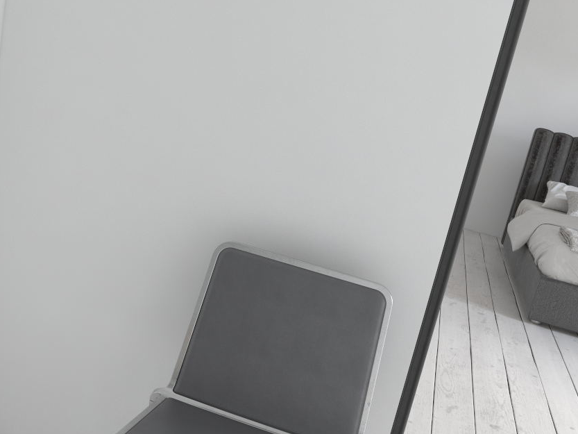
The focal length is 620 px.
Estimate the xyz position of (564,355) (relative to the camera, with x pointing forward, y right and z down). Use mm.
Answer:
(3397, 1545, 775)

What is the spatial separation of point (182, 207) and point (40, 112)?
1.46ft

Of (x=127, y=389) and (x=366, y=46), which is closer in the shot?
(x=366, y=46)

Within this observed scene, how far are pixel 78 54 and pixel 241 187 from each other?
52 cm

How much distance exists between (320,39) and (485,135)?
0.47 meters

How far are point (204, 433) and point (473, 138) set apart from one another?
33.3 inches

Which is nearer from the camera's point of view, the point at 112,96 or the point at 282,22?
the point at 282,22

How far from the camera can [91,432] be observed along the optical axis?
5.69 ft

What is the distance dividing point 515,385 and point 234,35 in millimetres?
2233

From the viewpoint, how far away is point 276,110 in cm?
143

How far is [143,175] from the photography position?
1554mm

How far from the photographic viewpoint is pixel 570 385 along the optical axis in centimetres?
302

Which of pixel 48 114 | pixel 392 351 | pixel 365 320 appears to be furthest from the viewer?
pixel 48 114

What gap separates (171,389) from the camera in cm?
141

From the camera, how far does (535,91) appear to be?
231 inches

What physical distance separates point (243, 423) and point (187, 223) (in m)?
0.50

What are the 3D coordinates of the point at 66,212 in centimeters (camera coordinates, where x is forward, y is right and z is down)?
(163, -58, -1)

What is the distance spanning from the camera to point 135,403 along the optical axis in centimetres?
168

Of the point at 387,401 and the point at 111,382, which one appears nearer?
the point at 387,401

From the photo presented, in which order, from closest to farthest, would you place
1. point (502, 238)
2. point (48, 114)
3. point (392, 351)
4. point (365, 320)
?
point (365, 320)
point (392, 351)
point (48, 114)
point (502, 238)

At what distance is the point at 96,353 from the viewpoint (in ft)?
5.53

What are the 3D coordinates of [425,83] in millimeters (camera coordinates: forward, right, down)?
(1336, 298, -292)

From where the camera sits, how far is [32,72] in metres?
1.58
